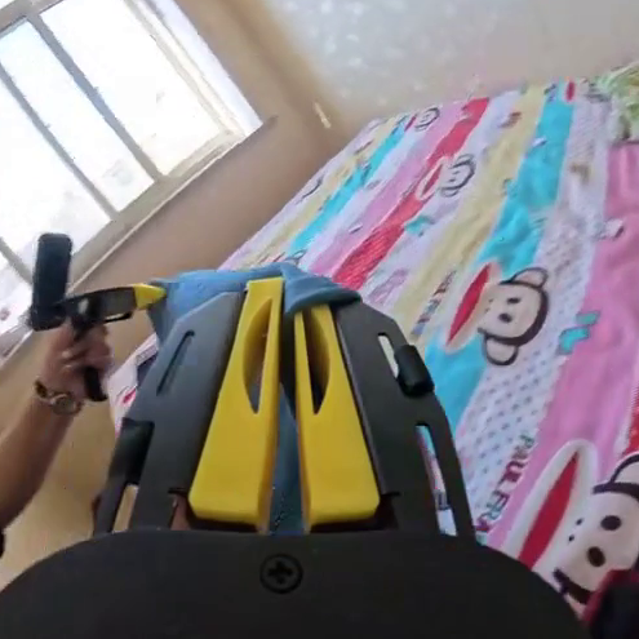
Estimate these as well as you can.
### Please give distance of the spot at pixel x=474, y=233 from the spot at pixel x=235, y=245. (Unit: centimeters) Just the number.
121

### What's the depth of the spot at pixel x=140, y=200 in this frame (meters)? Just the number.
1.49

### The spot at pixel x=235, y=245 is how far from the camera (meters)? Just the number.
1.65

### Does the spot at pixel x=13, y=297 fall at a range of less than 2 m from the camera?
Yes.

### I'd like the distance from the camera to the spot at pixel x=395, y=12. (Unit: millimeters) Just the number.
1026

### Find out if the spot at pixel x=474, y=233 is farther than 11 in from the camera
Yes.

